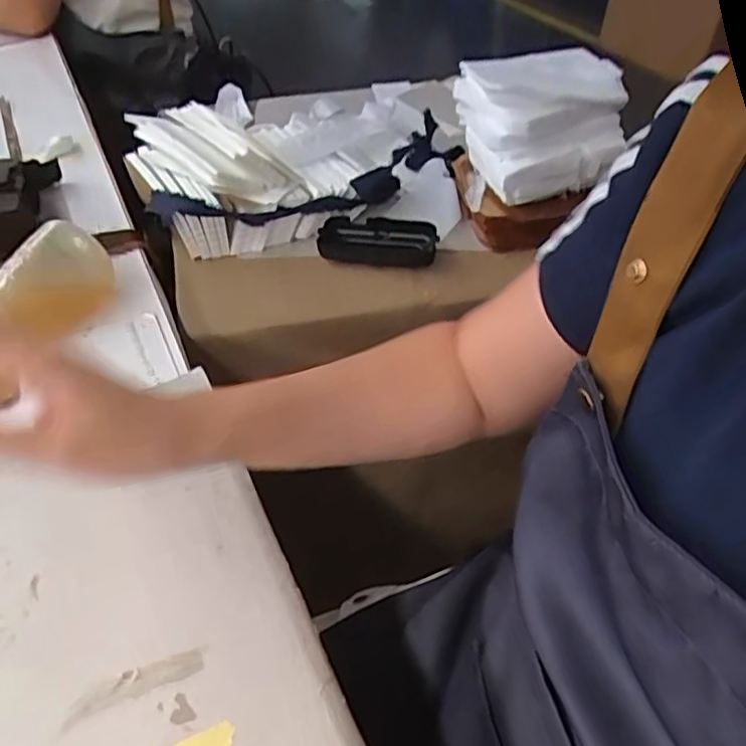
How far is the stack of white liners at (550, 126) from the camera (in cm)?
62.4
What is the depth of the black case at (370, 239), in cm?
62.1
